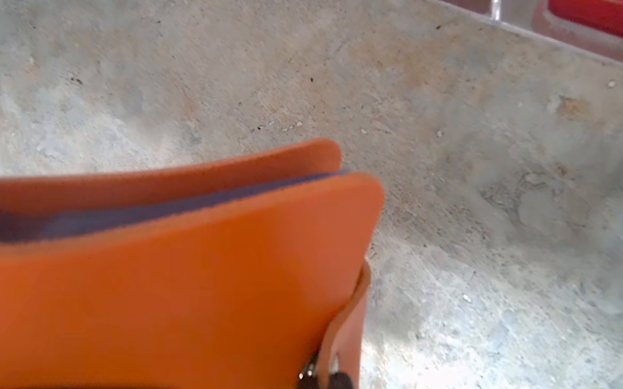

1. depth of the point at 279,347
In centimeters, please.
Roughly 9.5 cm.
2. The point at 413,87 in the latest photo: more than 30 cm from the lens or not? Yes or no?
No.
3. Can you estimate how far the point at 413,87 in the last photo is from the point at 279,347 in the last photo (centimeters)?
Roughly 10.1 cm.
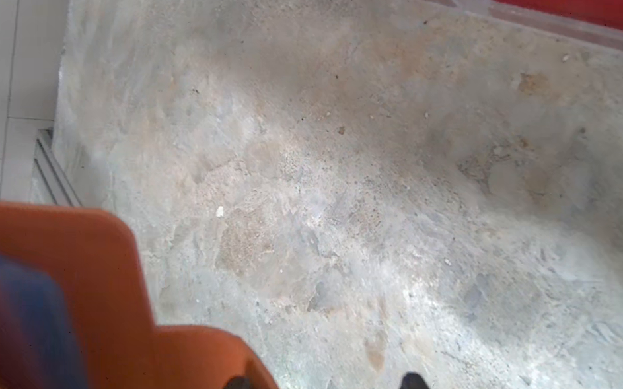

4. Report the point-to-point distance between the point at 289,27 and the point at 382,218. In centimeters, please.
Roughly 11.2 cm.
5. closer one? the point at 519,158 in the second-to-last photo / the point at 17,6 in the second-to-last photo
The point at 519,158 in the second-to-last photo.
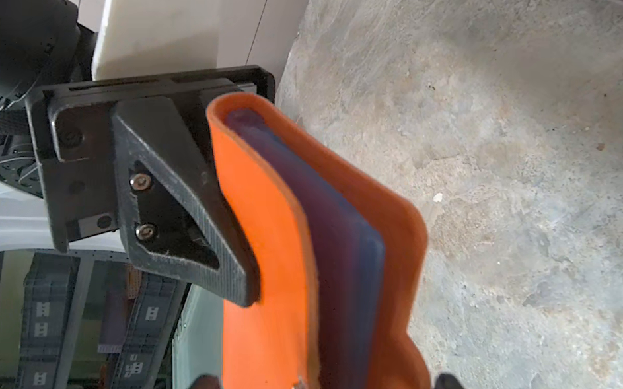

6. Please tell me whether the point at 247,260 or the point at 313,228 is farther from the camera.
The point at 247,260.
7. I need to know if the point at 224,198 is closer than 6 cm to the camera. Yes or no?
No.
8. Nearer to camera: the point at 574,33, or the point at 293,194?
The point at 293,194.
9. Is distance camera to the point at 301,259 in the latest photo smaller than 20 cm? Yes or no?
Yes.
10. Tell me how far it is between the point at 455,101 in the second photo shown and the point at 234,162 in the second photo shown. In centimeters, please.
Roughly 15.5 cm.
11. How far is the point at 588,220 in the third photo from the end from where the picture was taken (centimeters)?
Roughly 14.0 cm.
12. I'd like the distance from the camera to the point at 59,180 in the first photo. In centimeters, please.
Roughly 7.0 cm.
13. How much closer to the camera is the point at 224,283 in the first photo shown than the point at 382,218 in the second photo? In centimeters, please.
12.0 cm.
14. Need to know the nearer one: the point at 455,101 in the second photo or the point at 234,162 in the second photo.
The point at 455,101 in the second photo.
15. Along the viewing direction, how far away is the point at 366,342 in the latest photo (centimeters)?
Roughly 10.0 cm.
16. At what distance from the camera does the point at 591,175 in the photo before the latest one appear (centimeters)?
Roughly 13.6 cm.
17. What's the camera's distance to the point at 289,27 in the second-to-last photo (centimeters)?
Roughly 23.7 cm.
